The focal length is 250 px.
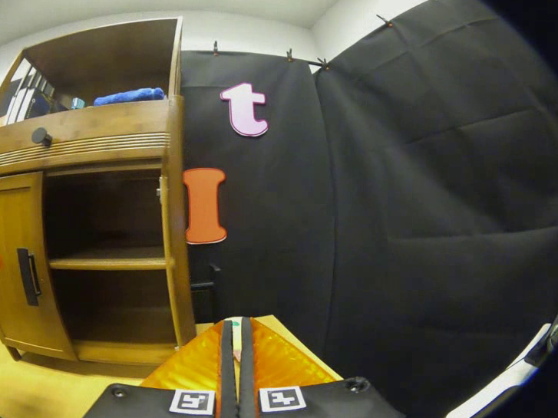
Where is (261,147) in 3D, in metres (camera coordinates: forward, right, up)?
(0.951, -0.064, 0.278)

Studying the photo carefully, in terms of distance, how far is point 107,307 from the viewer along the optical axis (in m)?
0.66

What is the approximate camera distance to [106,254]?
0.49 meters

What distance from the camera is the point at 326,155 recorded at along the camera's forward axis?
1.04m

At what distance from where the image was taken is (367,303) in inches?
34.59

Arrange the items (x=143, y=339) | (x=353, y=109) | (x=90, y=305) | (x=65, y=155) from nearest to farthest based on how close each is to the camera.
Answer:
(x=65, y=155) → (x=143, y=339) → (x=90, y=305) → (x=353, y=109)

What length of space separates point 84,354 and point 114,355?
83 millimetres

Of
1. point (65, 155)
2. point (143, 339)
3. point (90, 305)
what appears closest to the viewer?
point (65, 155)

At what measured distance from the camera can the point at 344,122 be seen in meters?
1.02

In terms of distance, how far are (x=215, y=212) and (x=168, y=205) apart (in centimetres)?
47.4

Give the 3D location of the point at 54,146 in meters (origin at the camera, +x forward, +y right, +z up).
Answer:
(0.323, -0.442, 0.154)

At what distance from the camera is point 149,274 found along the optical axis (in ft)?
2.41

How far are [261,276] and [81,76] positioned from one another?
118.8 cm

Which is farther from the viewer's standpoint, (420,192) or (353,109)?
(353,109)

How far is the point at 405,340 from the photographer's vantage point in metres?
0.69

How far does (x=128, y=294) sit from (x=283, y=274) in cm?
61.0

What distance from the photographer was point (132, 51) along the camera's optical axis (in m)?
0.56

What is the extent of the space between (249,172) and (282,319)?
709 mm

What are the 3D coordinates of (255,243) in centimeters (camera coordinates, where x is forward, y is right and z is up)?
(93.4, -8.7, -15.1)

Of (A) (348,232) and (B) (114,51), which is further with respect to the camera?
(A) (348,232)

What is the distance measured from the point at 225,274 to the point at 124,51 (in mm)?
1024

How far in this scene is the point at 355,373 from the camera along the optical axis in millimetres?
828
